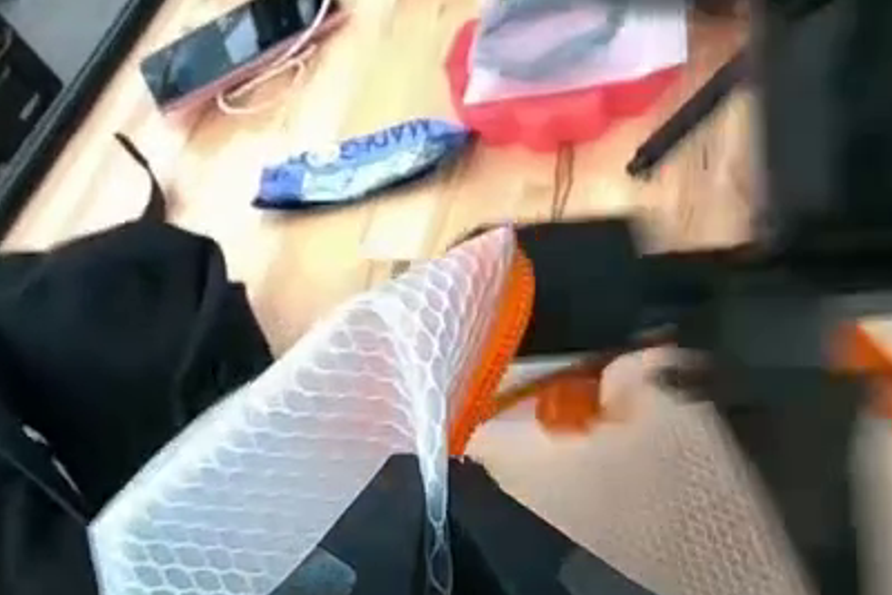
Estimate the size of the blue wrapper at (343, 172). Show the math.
Real size: about 12.9 cm
Endpoints: (255, 200), (468, 133)
Size in the image = sqrt((468 - 255)^2 + (200 - 133)^2) = 223 px
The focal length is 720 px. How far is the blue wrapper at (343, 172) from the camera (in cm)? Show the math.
Depth = focal length * real size / size in the image = 720 * 12.9 / 223 = 41.7 cm
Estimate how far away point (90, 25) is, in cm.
306.0
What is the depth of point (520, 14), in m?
0.38
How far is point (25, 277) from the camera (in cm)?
33.9
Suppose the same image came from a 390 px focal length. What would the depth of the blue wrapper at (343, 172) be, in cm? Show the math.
Depth = focal length * real size / size in the image = 390 * 12.9 / 223 = 22.6 cm
